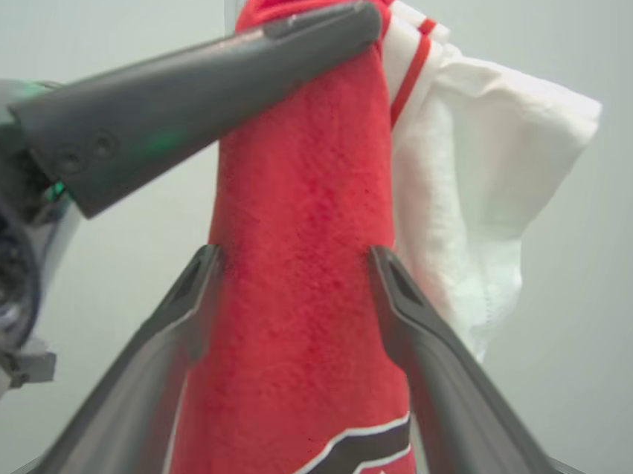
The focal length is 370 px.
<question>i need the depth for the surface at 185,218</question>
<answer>26.0in</answer>
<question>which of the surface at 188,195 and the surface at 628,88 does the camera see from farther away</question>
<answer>the surface at 188,195</answer>
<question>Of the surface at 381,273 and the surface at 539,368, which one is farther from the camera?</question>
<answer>the surface at 539,368</answer>
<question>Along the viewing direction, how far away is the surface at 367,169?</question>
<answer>4.3in</answer>
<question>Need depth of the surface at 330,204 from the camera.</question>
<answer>4.3in</answer>
